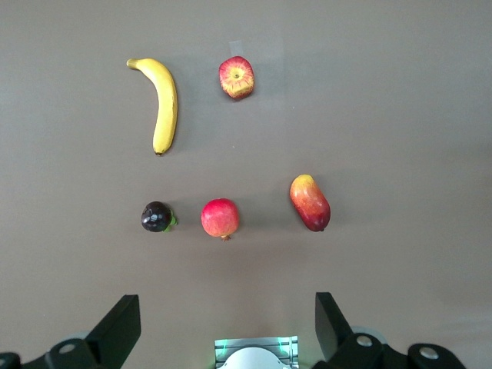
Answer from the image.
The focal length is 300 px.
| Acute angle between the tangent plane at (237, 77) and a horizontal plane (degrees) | 6° |
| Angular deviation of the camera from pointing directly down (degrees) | 10° |
